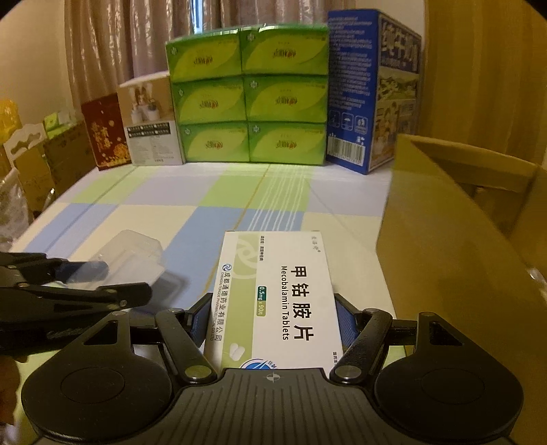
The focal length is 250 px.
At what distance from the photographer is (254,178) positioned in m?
0.395

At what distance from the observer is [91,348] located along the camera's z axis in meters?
0.056

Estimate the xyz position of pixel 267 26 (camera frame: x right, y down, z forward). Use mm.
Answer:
(-6, -309, 284)

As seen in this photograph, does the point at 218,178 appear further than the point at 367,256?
Yes

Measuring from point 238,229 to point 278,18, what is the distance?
48.33 inches

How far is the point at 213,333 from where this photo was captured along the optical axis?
0.112 m

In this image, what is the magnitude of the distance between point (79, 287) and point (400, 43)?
1.759ft

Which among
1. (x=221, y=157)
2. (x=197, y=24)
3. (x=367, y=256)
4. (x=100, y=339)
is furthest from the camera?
(x=197, y=24)

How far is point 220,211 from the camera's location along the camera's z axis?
328mm

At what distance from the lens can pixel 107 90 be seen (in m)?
1.178

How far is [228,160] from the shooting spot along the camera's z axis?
44.5 cm

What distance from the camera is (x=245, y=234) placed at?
6.42 inches

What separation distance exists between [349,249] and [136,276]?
207mm

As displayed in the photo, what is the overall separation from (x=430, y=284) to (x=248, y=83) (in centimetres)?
36.8

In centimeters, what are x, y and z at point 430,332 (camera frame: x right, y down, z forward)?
(5.5, 3.3, 7.3)

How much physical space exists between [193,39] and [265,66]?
0.127 metres

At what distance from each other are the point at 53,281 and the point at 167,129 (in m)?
0.351

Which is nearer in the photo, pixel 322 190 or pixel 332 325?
pixel 332 325

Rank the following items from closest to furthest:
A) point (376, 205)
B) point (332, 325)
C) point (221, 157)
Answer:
point (332, 325) → point (376, 205) → point (221, 157)

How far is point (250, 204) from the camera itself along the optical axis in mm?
340

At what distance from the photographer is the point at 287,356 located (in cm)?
10.4

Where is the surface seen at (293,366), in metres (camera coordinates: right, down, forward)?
(0.009, 0.056, 0.101)

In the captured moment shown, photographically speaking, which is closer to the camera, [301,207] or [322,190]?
[301,207]
